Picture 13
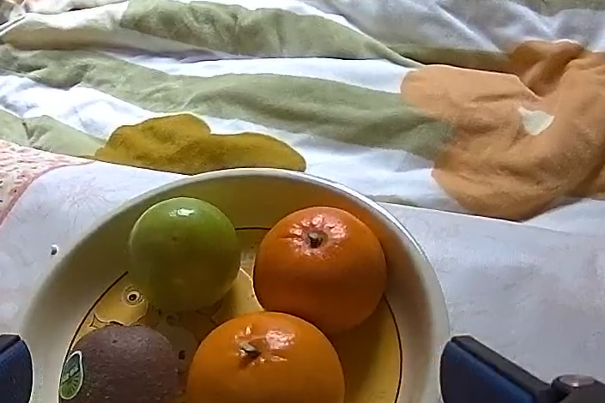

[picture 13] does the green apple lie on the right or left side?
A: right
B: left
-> B: left
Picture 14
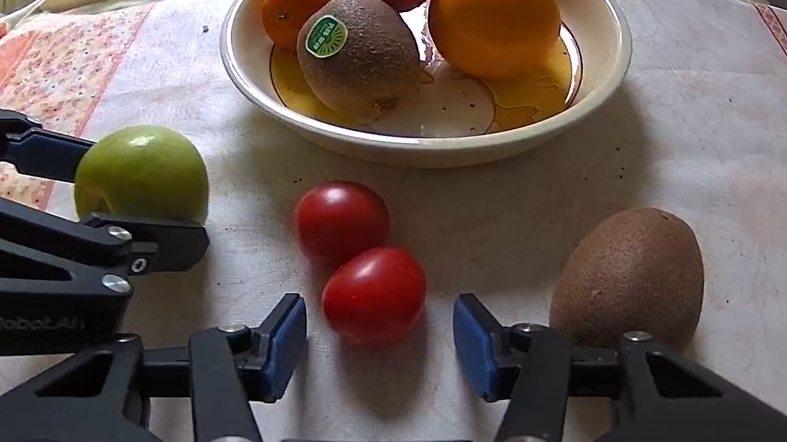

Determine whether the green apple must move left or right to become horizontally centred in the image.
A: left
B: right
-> B: right
